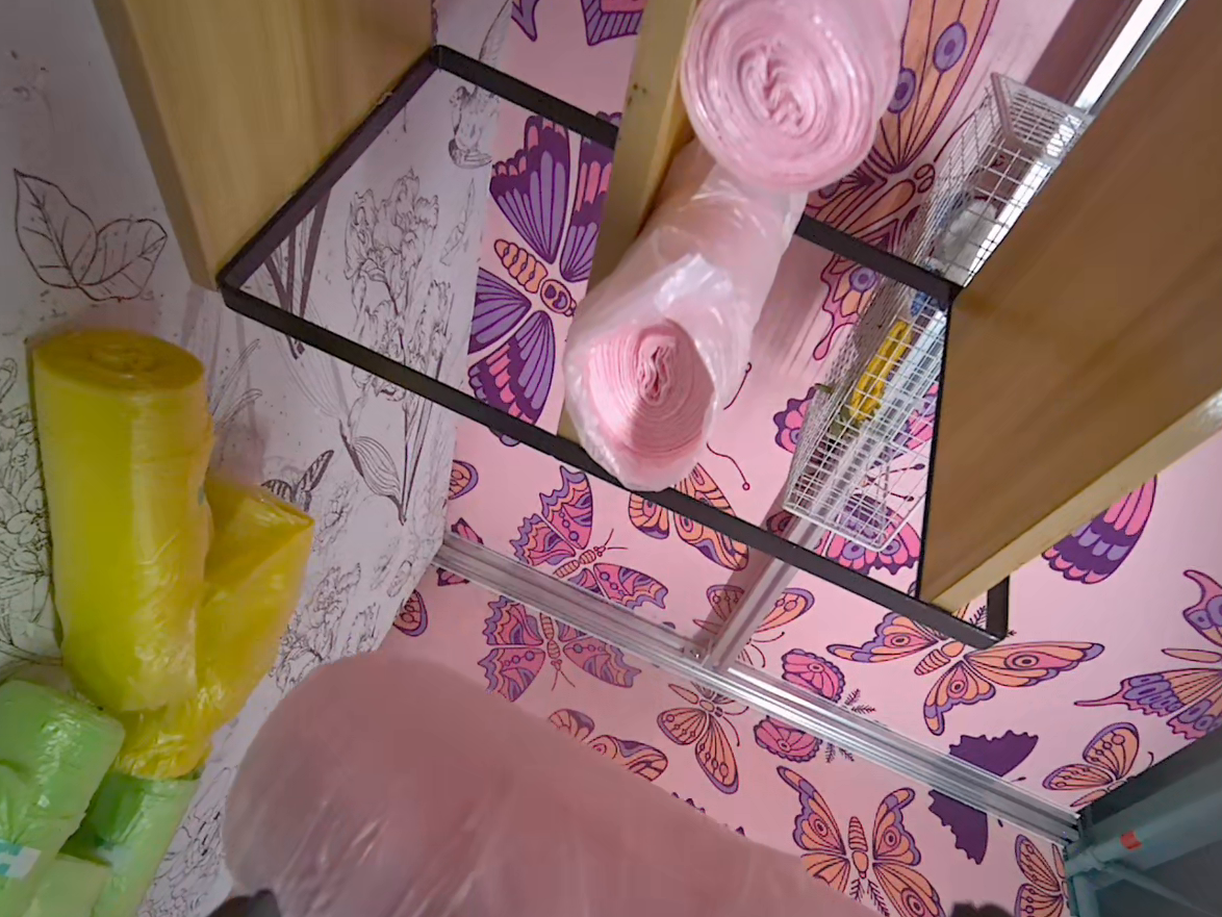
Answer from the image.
1. A shout from the camera bounces off each object. Which of the yellow roll near (120, 389) or the pale pink roll near (792, 43) sends its echo back quicker?
The pale pink roll
2. If this photo were mirrored left to right, would the yellow roll near (120, 389) end up on the right half?
Yes
3. If a cord tied at the lens exactly reached the yellow roll near (120, 389), would it be too short for the pale pink roll near (792, 43)?
No
4. For a viewer looking at a mirror reflection of this photo, which item sits on the right-hand side, the yellow roll near (120, 389) or the pale pink roll near (792, 43)?
The yellow roll
